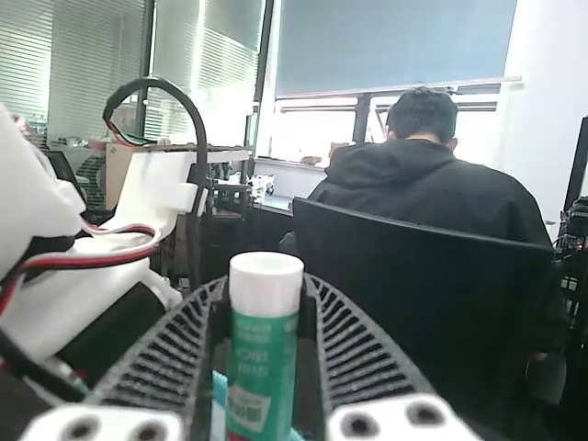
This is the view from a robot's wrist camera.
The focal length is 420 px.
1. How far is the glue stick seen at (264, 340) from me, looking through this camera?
12 centimeters.
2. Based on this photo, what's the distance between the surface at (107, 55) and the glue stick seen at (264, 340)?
283 centimeters.
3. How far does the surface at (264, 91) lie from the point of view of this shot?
312 centimeters.
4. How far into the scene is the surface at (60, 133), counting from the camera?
244 centimeters.
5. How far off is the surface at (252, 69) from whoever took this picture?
309 centimeters.
